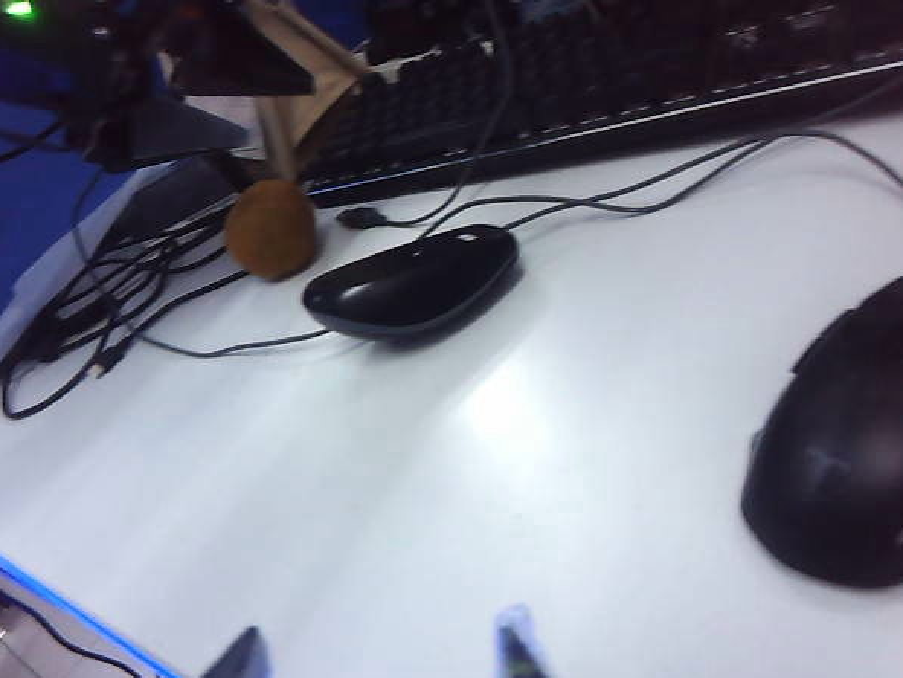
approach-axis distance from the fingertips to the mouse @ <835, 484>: 8.3 cm
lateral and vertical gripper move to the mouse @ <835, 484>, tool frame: 11.2 cm to the right, 4.4 cm down
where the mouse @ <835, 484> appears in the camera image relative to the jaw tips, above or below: above
